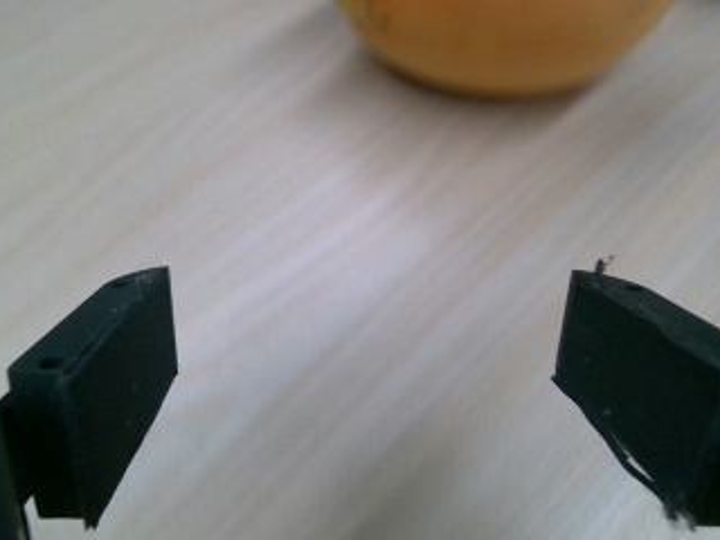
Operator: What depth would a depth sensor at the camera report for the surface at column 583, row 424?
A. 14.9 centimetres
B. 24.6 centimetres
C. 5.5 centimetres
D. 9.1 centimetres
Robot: A.
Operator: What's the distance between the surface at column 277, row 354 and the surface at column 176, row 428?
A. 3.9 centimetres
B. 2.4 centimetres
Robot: A.
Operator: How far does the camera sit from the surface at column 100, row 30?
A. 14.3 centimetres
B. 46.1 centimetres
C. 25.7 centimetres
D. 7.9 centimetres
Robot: C.
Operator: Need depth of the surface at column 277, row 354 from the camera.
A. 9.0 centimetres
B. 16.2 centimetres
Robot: B.
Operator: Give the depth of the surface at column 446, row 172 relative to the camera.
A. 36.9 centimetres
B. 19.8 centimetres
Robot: B.
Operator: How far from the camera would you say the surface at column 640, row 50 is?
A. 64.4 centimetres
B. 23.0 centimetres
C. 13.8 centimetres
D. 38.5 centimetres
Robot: B.
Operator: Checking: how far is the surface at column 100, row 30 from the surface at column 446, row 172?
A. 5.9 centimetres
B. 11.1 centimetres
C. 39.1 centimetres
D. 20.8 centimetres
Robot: D.
